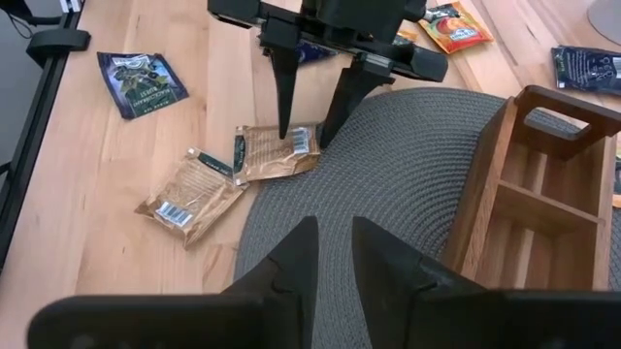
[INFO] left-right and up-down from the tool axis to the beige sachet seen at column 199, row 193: Left 9.8 cm, down 4.6 cm.
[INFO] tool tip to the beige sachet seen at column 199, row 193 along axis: 13.6 cm.
